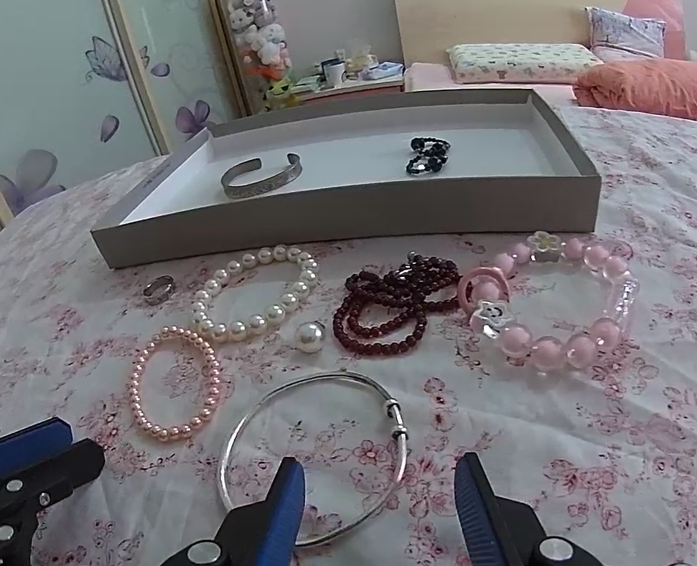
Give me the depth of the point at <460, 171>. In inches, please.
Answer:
From the lens, the point at <460, 171> is about 11.8 in away.
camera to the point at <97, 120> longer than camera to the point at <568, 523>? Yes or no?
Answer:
Yes.
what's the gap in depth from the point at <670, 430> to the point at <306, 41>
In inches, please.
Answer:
The point at <306, 41> is farther from the camera than the point at <670, 430> by 76.4 in.
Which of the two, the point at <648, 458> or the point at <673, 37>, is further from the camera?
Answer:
Of the two, the point at <648, 458> and the point at <673, 37>, the farther is the point at <673, 37>.
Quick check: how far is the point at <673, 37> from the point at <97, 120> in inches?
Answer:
The point at <673, 37> and the point at <97, 120> are 100.6 in apart.
